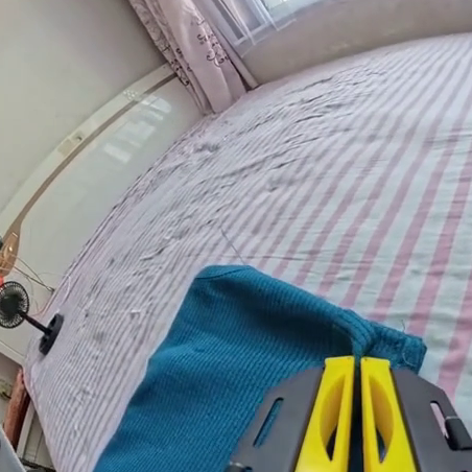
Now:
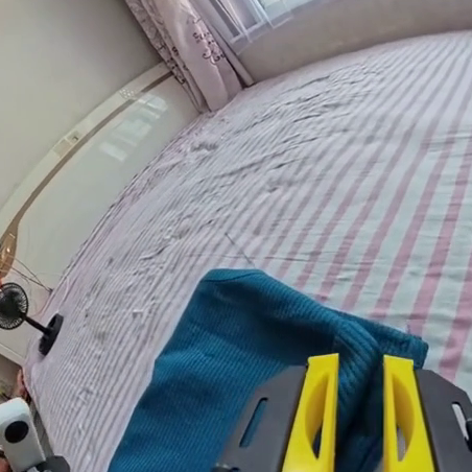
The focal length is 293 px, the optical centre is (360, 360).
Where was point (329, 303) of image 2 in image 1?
[327, 302]
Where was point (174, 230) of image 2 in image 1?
[175, 230]
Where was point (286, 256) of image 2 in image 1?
[284, 255]
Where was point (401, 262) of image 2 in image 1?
[402, 260]
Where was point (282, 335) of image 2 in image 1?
[275, 332]
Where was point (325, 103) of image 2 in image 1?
[327, 104]
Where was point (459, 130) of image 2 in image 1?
[463, 128]
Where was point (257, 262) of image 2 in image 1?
[255, 261]
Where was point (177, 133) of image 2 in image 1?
[180, 135]
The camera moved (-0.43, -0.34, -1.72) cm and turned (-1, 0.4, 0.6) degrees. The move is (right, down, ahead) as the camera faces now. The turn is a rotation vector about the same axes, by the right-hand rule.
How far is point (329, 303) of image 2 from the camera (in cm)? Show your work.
Same point in image 1: (327, 302)
Lens distortion: small
With the camera's turn undone = (327, 302) rotated by (1, -0.4, -0.6) degrees = (324, 297)
Parallax in y = 297 − 303 = -6 px, too small to triangulate
Estimated depth ≈ 36.3 cm
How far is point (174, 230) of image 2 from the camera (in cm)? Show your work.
Same point in image 1: (175, 230)
Lens distortion: too large to triangulate
Estimated depth ≈ 75.4 cm
